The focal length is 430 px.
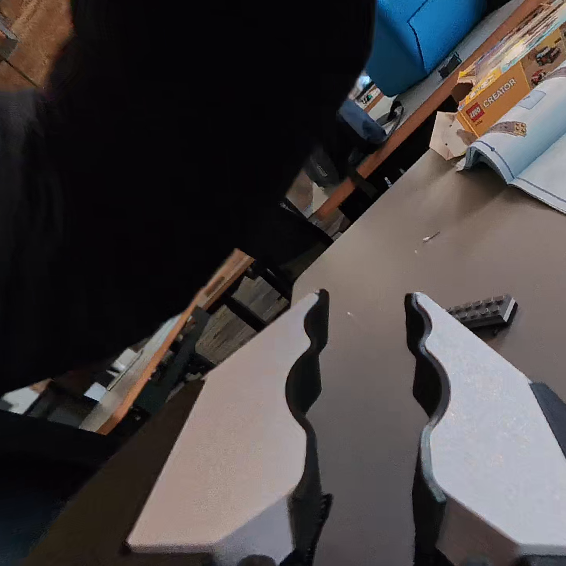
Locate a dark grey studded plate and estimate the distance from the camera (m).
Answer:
(484, 310), 0.234 m

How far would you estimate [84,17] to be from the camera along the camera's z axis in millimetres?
201

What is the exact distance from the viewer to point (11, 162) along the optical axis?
27.2cm

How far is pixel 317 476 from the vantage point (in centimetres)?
7.4

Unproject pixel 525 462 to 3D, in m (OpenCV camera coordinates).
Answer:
(0.043, 0.032, 0.066)

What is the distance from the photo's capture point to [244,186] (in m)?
0.24

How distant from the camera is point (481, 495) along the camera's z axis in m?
0.06

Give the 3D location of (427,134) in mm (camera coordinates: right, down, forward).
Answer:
(389, -376, 1128)

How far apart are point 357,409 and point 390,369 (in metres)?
0.04

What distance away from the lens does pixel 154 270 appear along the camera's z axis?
282 millimetres

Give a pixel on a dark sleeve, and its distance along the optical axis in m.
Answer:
(104,99), 0.217 m

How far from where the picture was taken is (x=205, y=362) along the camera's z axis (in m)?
2.52

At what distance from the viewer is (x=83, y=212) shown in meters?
0.26
